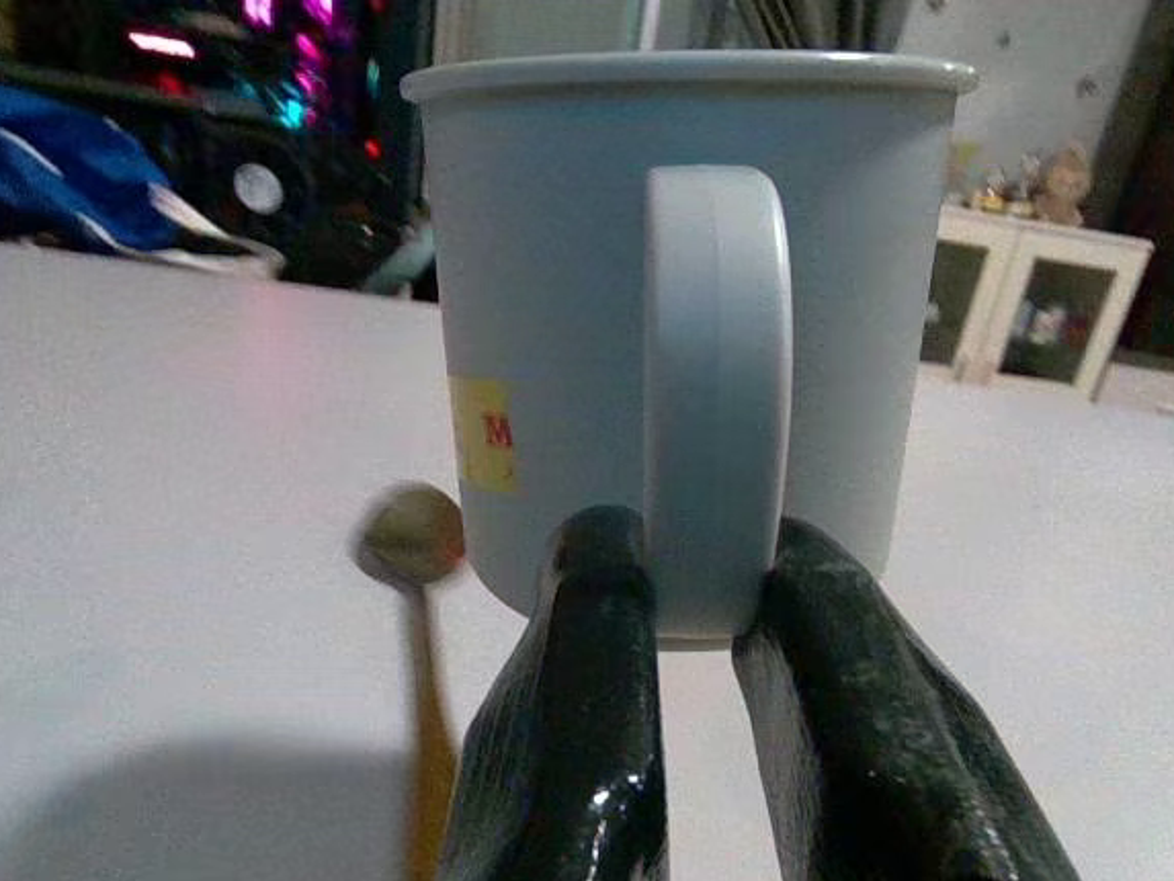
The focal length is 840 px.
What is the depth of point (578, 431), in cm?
11.4
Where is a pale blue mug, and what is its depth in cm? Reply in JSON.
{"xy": [679, 308], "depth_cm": 7.8}
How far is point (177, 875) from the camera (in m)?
0.168
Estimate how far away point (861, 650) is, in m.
0.070
